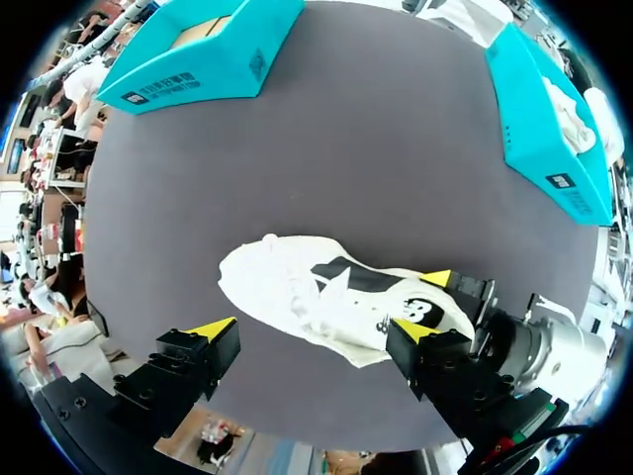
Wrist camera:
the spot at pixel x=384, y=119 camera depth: 0.239 meters
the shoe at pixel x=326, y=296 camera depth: 0.187 meters
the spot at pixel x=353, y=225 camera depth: 0.256 meters
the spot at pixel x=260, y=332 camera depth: 0.283 meters
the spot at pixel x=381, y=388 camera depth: 0.269 meters
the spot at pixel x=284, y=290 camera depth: 0.199 meters
